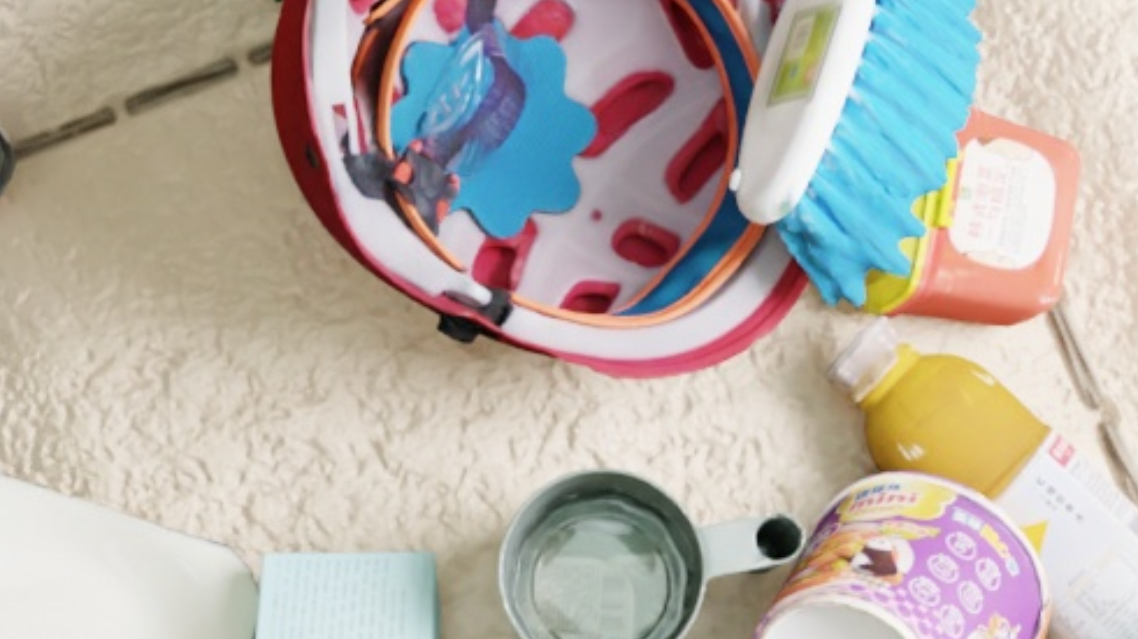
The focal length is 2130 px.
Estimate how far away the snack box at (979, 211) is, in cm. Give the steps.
Opposite edges: (991, 115), (958, 322)
Actual span ≈ 9.1 cm
Apparent span = √((991 − 958)² + (322 − 115)²) = 210 px
Depth = focal length × actual span / apparent span = 2130 × 9.1 / 210 = 92.3 cm
